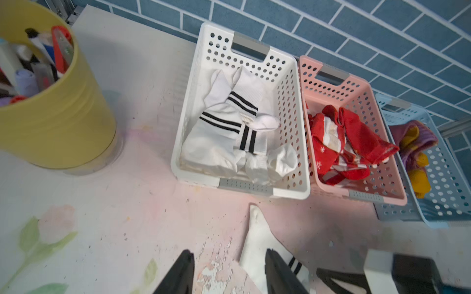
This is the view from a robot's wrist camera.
Test item: indicate whether the white sock @ <260, 240> is located left or right of the gripper. right
In the wrist image, what vertical offset does the white basket @ <215, 56> have from the end effector's pointing axis, in centimeters? 11.0 cm up
So is the white basket @ <215, 56> left of the fingers, or right of them? left
Estimate how far from the lens the white sock @ <260, 240> is. I need it in centimeters. ~28.5 cm
